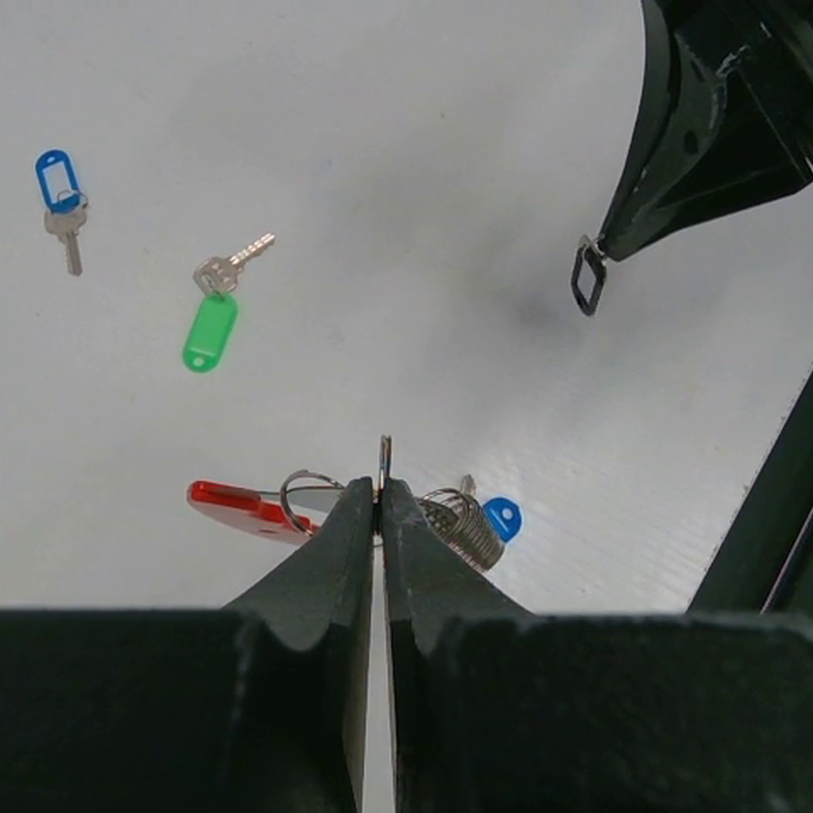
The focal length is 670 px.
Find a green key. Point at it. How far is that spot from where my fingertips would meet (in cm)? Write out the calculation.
Where the fingertips would meet: pixel (377, 493), depth ≈ 14.9 cm
Green key: pixel (217, 314), depth ≈ 37.8 cm
Forward = object depth - fingertip depth = 37.8 - 14.9 = 22.9 cm
Right of the fingertips ≈ -9.3 cm
Down from the fingertips ≈ -7.6 cm
Total distance = √(forward² + right² + down²) = √(22.9² + (-9.3)² + (-7.6)²) = 25.9 cm
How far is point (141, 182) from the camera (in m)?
0.41
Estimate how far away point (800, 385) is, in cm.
35.5
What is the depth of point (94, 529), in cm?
35.0
